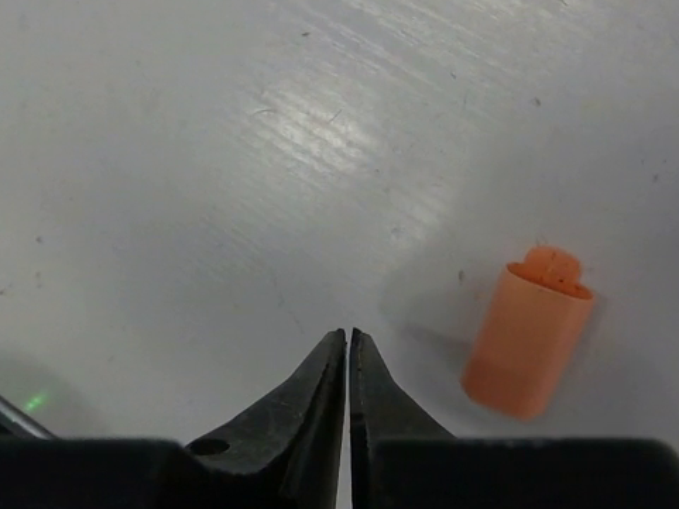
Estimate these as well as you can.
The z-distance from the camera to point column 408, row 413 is 89 mm.
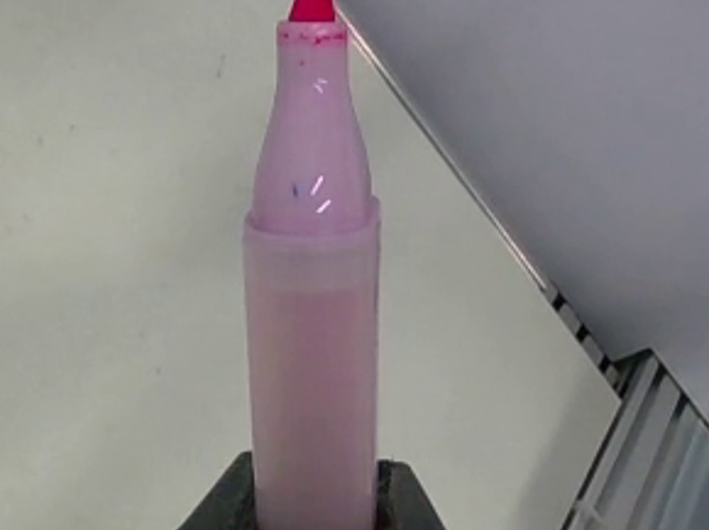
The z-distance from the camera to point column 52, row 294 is 410 mm.
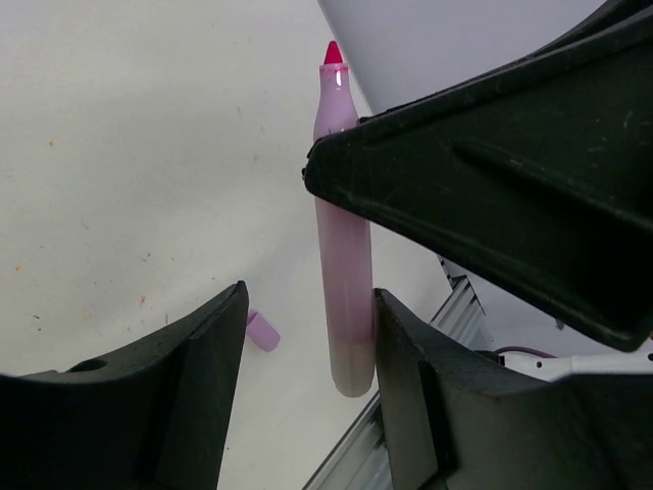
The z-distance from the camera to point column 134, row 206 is 364 mm.
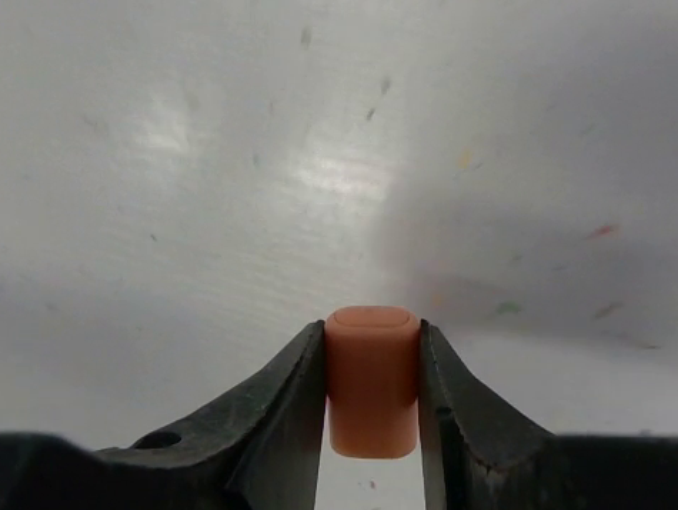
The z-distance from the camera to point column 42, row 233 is 209 mm.
